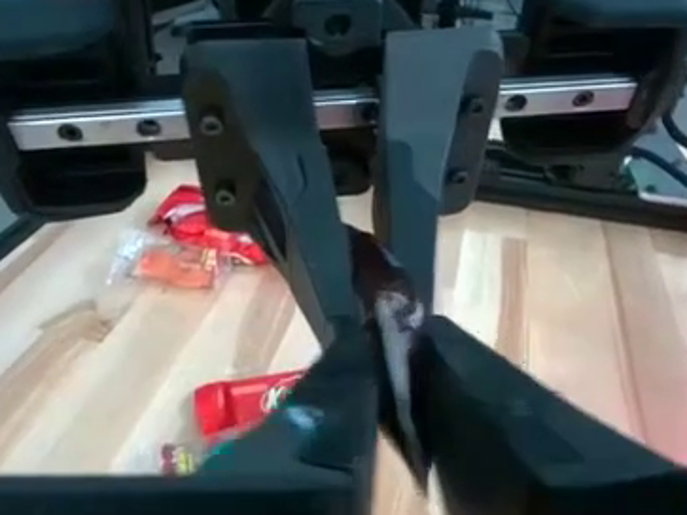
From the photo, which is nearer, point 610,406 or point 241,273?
point 610,406

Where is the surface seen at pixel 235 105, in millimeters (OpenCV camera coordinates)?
(-24, -34, 137)

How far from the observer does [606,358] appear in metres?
0.331

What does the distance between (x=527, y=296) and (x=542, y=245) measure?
0.063m

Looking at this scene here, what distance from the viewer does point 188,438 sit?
0.278 meters

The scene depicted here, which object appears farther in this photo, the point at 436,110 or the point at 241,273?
the point at 241,273

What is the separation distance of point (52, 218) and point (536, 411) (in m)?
0.152

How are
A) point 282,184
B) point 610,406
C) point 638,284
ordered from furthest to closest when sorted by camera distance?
point 638,284 → point 610,406 → point 282,184

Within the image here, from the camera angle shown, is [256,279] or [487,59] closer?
[487,59]

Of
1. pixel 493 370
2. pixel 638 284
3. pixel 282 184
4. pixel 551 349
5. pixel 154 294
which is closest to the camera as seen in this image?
pixel 493 370

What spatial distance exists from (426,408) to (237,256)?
298 mm

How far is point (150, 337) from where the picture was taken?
0.329m

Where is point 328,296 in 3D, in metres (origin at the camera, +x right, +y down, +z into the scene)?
(-0.003, 0.007, 0.121)

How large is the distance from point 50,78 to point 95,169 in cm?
3.1

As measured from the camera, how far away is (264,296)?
1.191 ft

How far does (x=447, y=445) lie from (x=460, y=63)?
9.1 cm

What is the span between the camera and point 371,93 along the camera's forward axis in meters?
0.162

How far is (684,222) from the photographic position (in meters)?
0.436

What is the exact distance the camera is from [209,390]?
0.945 feet

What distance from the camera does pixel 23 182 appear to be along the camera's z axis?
164 millimetres

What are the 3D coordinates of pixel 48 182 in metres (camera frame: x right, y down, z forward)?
(-0.084, -0.021, 0.176)

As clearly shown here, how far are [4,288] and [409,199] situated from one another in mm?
310

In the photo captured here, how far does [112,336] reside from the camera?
0.329m
